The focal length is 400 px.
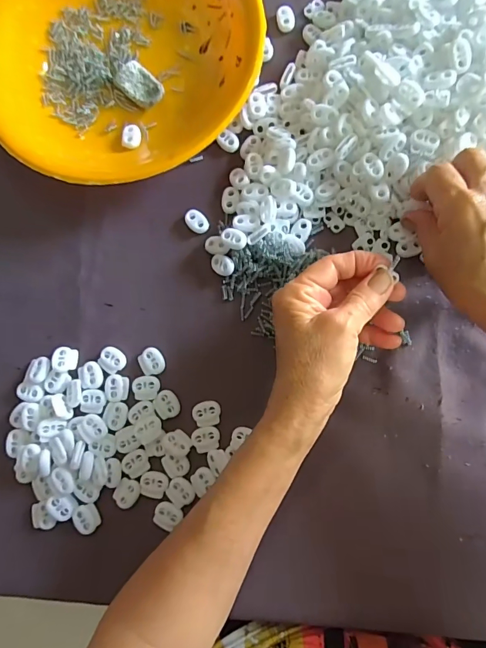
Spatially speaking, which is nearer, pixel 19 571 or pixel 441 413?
pixel 441 413

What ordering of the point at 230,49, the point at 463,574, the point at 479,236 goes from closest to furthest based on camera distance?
the point at 479,236, the point at 463,574, the point at 230,49

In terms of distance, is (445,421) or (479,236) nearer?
(479,236)

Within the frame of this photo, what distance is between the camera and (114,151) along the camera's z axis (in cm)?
36.5

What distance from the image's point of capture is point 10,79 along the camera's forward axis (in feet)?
1.241

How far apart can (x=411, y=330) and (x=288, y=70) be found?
0.244 meters

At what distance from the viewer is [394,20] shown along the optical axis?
0.327 meters

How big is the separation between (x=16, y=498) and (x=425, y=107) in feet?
1.432

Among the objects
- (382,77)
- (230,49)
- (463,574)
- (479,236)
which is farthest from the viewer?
(230,49)

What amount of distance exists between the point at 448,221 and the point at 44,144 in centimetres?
33.2

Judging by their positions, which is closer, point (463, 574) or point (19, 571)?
point (463, 574)

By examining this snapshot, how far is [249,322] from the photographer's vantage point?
0.327 meters

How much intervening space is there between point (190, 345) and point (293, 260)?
108 mm

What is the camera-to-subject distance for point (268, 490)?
244 mm

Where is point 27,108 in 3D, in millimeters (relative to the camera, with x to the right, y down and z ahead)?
(-188, -188, 375)

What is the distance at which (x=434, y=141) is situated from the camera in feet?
0.970

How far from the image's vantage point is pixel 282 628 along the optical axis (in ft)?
0.970

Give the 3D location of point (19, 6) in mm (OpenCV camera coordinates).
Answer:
(-197, -281, 384)

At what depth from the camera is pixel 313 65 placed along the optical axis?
13.66 inches

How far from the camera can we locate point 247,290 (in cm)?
33.0

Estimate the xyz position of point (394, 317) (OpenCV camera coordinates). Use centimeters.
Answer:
(10.3, -0.4, 26.5)

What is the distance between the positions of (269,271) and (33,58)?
0.970 feet

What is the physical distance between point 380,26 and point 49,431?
420 mm
